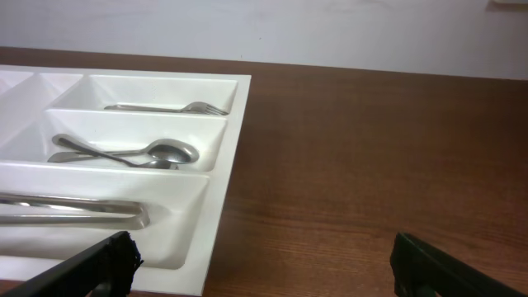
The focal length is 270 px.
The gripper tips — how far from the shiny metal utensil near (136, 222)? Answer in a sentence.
The shiny metal utensil near (136, 222) is located 9.7 inches from the end effector's fingertips.
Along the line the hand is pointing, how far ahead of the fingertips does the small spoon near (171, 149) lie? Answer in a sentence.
The along-axis distance from the fingertips to the small spoon near (171, 149) works out to 10.0 inches.
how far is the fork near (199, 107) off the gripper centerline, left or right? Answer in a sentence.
The left/right gap between the gripper fingers and the fork near (199, 107) measures 4.1 inches left.
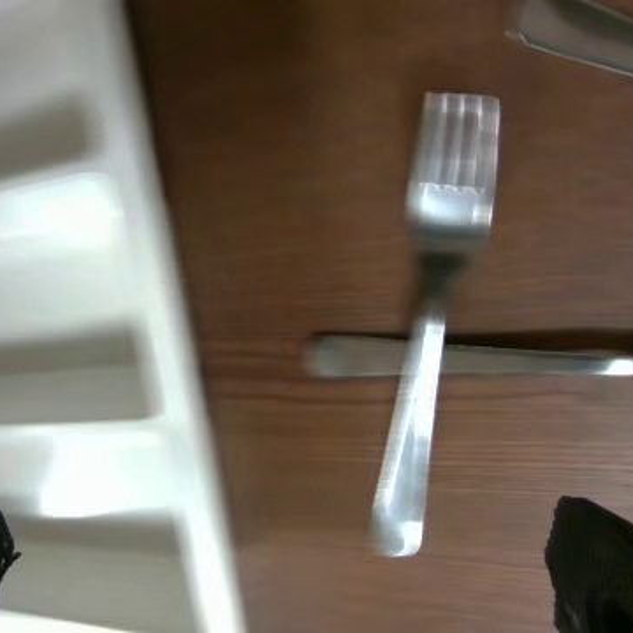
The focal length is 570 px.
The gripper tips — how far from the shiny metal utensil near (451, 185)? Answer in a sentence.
The shiny metal utensil near (451, 185) is located 6.5 inches from the end effector's fingertips.
